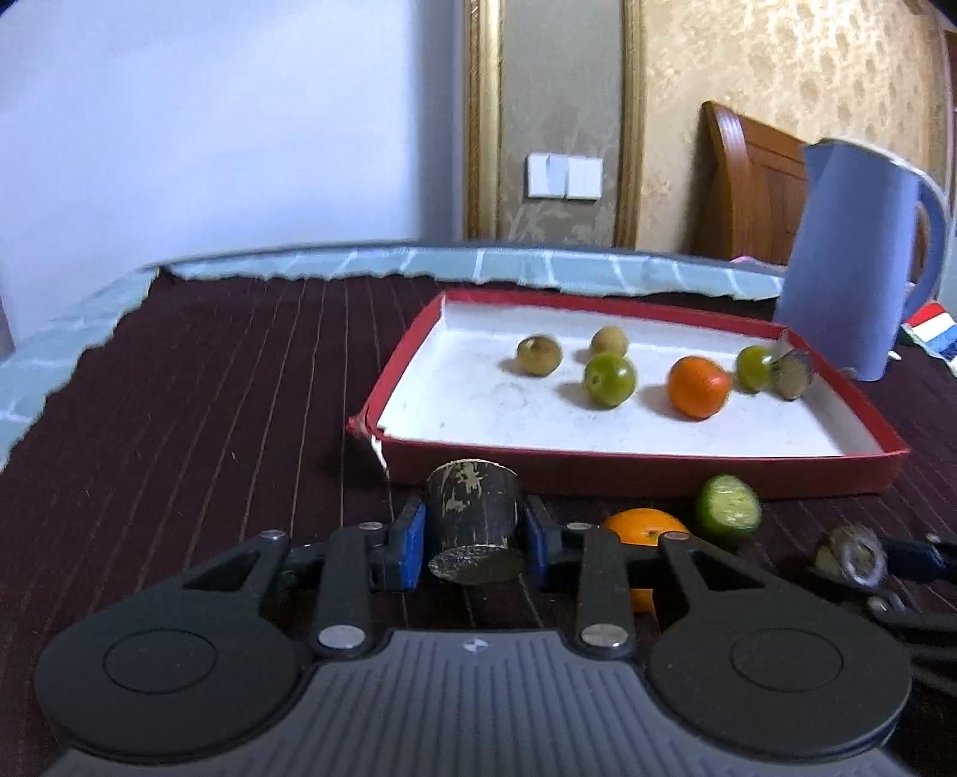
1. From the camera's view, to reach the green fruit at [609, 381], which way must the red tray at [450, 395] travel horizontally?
Right
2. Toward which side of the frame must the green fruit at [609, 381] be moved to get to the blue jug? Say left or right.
Right
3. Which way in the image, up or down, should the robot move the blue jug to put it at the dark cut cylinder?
Down
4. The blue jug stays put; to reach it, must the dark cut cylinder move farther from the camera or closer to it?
Farther
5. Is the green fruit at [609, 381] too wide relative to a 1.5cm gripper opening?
Yes
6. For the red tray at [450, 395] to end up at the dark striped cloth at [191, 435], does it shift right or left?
Left
